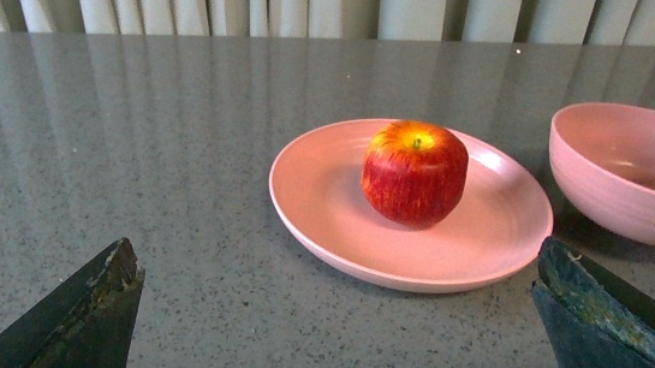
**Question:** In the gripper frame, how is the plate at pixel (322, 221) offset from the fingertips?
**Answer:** right: 18 mm, then down: 149 mm, then forward: 190 mm

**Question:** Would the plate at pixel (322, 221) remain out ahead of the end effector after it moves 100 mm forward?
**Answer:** yes

